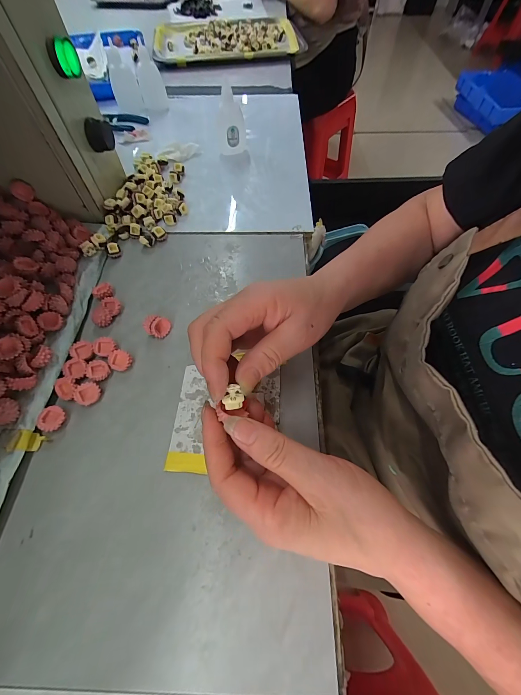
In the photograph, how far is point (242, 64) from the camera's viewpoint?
0.618m

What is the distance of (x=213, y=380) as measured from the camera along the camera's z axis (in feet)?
0.558

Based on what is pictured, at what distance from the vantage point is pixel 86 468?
0.226 meters

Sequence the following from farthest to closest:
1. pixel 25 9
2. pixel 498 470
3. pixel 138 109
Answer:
pixel 138 109, pixel 25 9, pixel 498 470

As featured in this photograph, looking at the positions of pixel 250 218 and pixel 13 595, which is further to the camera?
pixel 250 218

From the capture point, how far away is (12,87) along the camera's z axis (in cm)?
24.0

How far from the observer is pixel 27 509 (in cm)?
21.5

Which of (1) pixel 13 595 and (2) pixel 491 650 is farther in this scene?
(1) pixel 13 595

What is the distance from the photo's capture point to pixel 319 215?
2.607 ft

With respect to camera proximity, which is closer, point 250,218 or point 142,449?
point 142,449

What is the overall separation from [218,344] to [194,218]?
271 mm

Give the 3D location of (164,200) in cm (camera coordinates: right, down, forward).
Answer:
(-12.7, -19.5, 37.5)

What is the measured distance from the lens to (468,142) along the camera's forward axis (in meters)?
2.005

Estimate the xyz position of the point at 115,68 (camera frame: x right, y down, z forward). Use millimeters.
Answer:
(-240, -462, 469)

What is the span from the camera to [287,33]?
0.691 metres

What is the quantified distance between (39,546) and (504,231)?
38.5 cm

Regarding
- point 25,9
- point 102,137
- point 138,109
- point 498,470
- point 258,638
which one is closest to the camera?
point 498,470

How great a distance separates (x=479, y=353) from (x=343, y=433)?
0.162 m

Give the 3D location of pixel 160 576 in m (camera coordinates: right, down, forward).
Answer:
(-0.069, 0.157, 0.195)

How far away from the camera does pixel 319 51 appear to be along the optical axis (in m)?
0.909

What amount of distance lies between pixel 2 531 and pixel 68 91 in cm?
40.1

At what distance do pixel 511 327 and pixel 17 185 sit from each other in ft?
1.541

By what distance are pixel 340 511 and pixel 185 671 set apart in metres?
0.142
